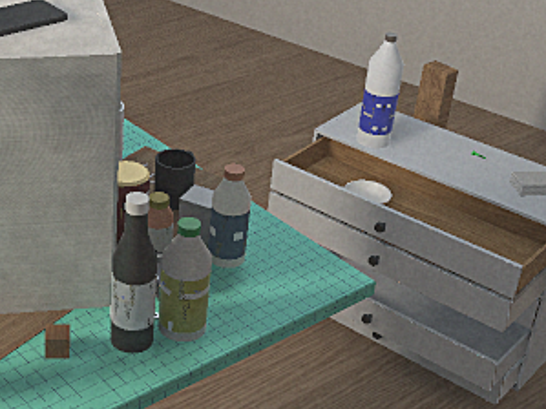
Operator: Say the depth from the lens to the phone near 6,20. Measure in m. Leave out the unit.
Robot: 1.29
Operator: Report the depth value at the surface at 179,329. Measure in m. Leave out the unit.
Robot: 1.41
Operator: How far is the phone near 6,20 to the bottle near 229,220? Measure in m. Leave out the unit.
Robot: 0.45
